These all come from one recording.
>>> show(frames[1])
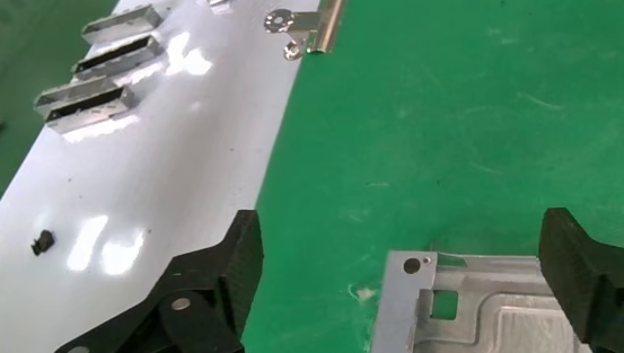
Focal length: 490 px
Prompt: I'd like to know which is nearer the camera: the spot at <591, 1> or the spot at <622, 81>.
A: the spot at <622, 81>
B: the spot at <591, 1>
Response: A

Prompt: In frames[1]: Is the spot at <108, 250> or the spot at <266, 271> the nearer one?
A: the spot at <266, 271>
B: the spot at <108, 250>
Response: A

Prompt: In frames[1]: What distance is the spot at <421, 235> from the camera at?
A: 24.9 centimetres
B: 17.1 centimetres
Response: A

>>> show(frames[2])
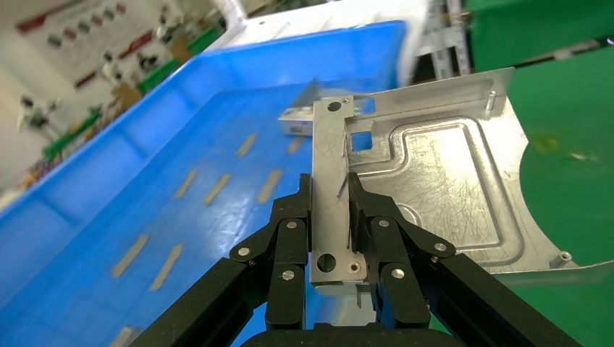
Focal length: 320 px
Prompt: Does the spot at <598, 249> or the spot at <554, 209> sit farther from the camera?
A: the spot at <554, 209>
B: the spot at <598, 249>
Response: A

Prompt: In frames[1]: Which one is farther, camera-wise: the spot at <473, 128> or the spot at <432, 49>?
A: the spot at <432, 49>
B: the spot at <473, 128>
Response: A

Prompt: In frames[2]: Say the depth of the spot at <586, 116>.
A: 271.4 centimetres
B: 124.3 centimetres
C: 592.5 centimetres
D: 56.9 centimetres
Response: D

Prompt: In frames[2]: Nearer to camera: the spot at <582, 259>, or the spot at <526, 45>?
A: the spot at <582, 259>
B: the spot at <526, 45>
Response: A

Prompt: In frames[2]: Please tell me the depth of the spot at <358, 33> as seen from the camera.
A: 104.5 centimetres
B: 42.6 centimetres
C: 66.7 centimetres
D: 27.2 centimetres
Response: B

